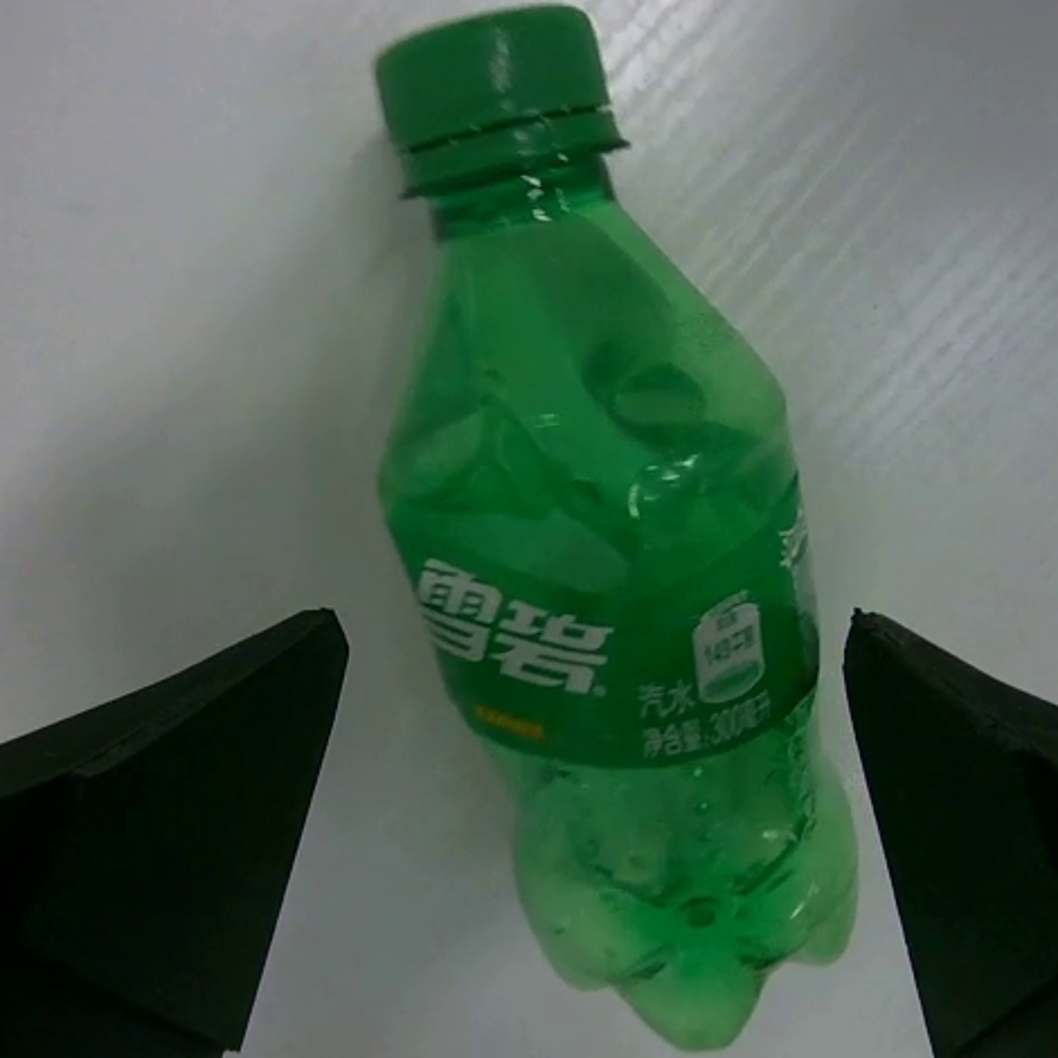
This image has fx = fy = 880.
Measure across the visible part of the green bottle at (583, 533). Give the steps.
Actual size ≈ 6.1 cm
Endpoints: (403, 564), (801, 498)
Size in the image = √((801 − 403)² + (564 − 498)²) = 403 px
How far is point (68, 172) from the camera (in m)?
0.143
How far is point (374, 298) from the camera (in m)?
0.156
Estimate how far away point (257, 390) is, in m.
0.159
